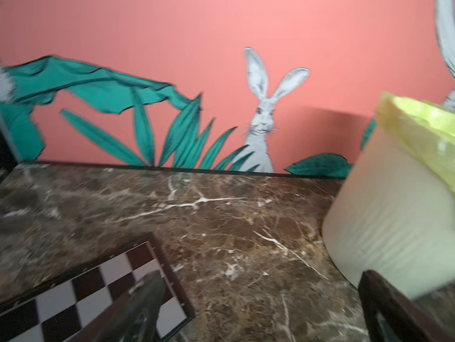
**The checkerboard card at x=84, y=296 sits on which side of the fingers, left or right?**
left

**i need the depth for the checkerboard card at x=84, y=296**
0.254 m

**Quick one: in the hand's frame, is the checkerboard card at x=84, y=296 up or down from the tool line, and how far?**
down 0.165 m

